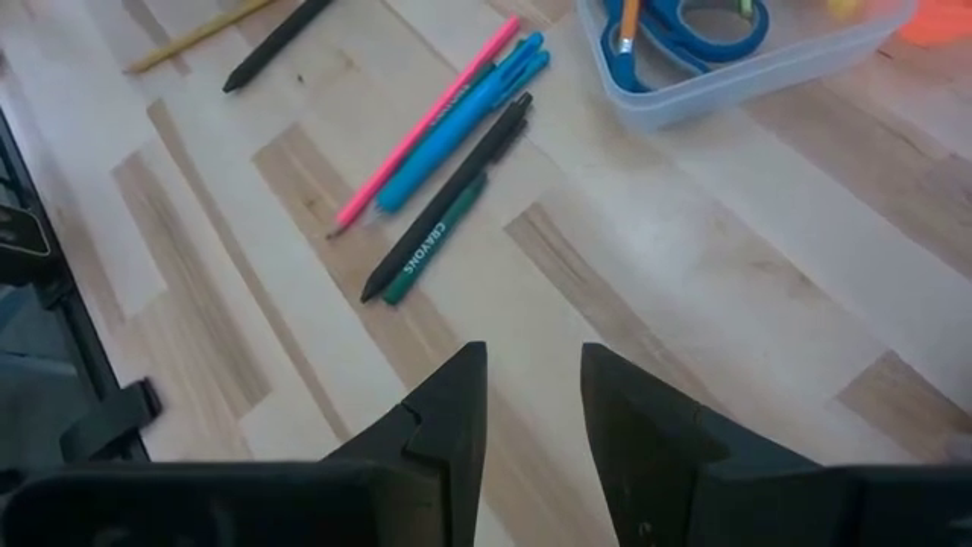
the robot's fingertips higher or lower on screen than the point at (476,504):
higher
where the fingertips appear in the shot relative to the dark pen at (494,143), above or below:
below
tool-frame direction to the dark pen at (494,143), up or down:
up
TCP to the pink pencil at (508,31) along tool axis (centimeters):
22.6
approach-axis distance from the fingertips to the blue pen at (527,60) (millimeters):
205
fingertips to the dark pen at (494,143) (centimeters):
18.4
